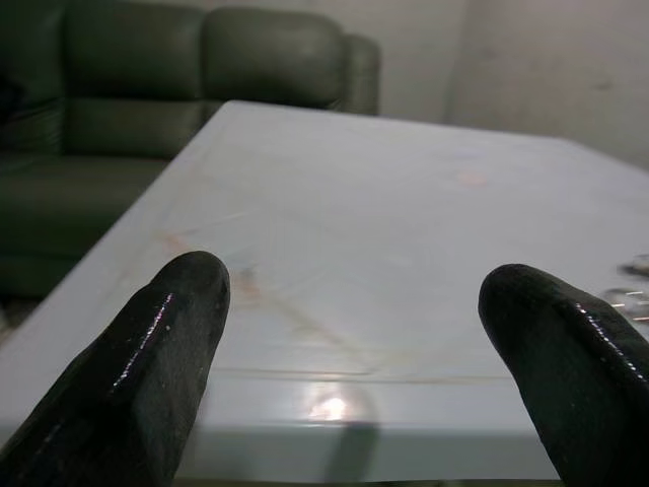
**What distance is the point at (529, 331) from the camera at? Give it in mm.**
82 mm

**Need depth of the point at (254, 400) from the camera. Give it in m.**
0.212 m

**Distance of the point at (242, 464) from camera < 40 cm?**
yes

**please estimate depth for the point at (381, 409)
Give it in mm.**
215 mm

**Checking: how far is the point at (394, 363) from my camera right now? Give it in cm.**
24.3 cm

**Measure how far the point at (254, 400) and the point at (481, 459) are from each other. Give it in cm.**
12.6 cm

